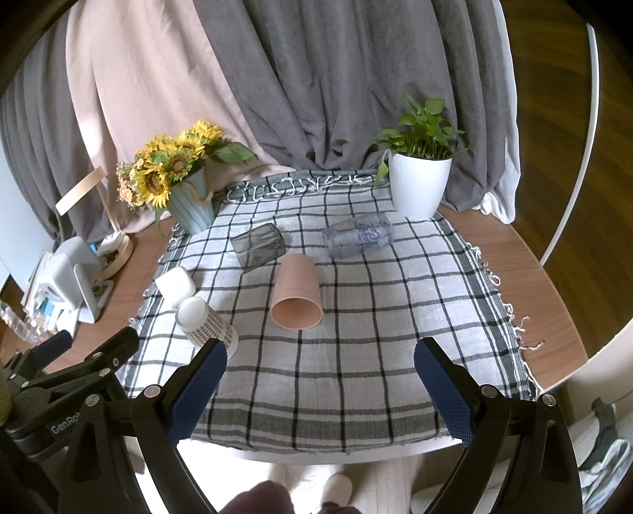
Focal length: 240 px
Would sliding the houndstooth paper cup at x=201, y=324 a little leftward in the image bring it nearer to the white planter?
Answer: no
To put a marker next to the white planter on the side farthest from the pink cup at x=295, y=306, should it go on the left or right of the white planter in the photo?
Answer: right
Does a band rising from the image's bottom edge touch the pink cup at x=295, y=306 before it touches the white planter?
Answer: yes
With y measured upward from the image's bottom edge, is the y of the white planter less than the y of the pink cup at x=295, y=306?
Answer: no
